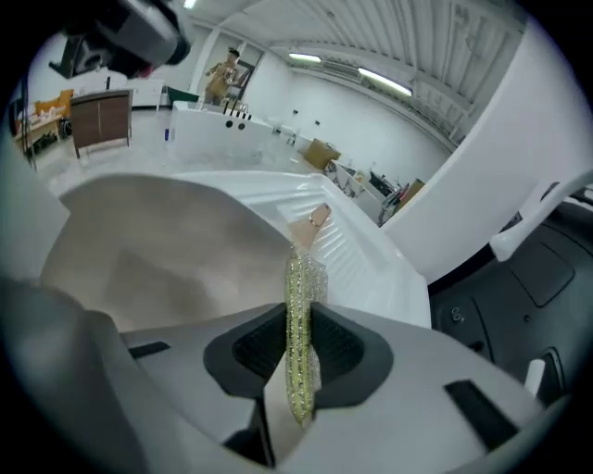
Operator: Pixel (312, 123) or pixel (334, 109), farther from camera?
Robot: Between pixel (312, 123) and pixel (334, 109), the object deeper in the scene is pixel (312, 123).
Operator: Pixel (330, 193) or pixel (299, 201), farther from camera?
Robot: Between pixel (330, 193) and pixel (299, 201), the object deeper in the scene is pixel (330, 193).
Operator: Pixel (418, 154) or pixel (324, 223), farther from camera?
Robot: Between pixel (418, 154) and pixel (324, 223), the object deeper in the scene is pixel (418, 154).
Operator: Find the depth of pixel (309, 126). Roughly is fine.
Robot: Relative to the camera, pixel (309, 126) sits at a depth of 13 ft.
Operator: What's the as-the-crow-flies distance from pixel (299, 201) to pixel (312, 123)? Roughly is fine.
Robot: The 3D distance between pixel (299, 201) and pixel (312, 123) comes to 16 ft.
